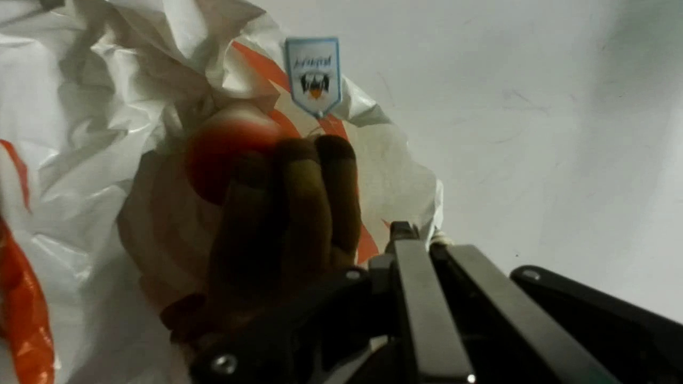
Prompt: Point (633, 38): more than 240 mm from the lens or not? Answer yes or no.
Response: Yes.

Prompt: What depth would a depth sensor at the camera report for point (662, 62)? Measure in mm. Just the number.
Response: 307

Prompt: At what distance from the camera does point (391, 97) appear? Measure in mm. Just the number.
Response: 327

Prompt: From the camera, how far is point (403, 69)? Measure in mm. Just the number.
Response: 322

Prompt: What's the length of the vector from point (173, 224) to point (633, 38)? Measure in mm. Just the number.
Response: 380

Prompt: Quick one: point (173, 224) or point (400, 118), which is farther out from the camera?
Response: point (400, 118)

